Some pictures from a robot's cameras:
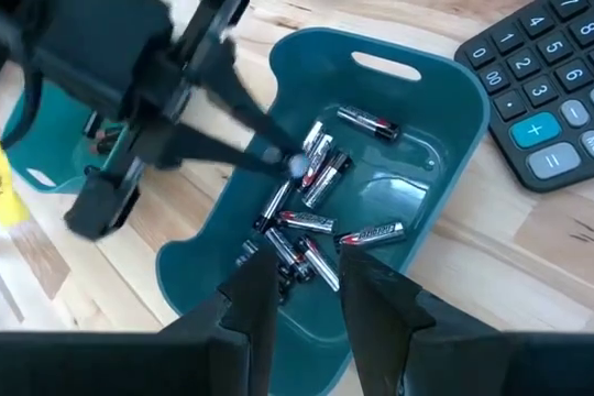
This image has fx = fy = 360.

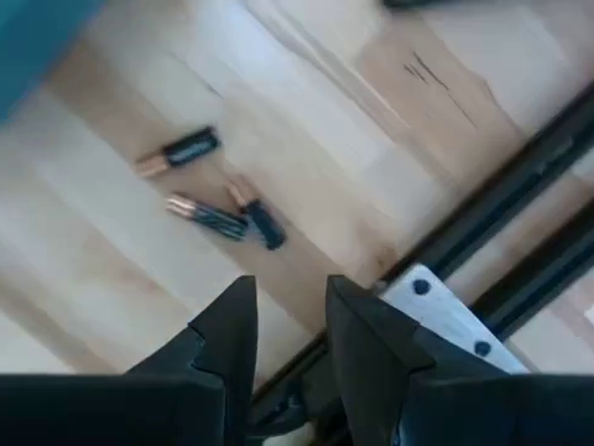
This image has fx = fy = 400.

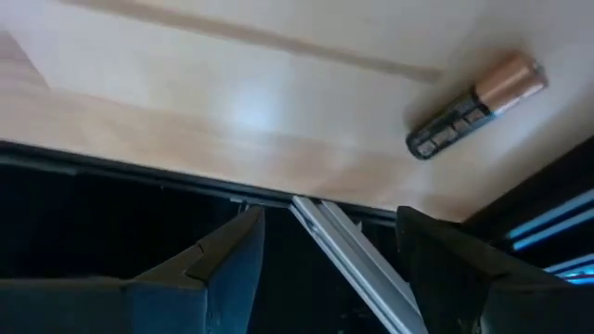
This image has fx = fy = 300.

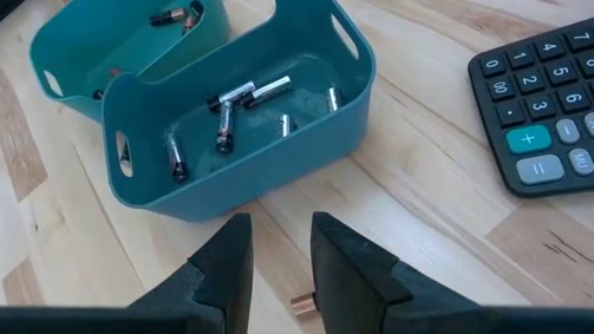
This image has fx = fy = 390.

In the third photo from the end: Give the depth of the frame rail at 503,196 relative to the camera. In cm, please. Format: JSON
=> {"value_cm": 22.0}
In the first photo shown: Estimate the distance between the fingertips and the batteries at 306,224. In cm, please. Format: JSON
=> {"value_cm": 16.3}
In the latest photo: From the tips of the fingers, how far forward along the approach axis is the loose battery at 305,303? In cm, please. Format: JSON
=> {"value_cm": 11.5}
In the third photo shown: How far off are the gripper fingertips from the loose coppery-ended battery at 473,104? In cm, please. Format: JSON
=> {"value_cm": 6.9}
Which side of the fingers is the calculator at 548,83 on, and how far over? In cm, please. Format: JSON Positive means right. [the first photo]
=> {"right_cm": 15.4}
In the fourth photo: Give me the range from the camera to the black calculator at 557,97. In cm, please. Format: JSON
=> {"value_cm": 24.7}
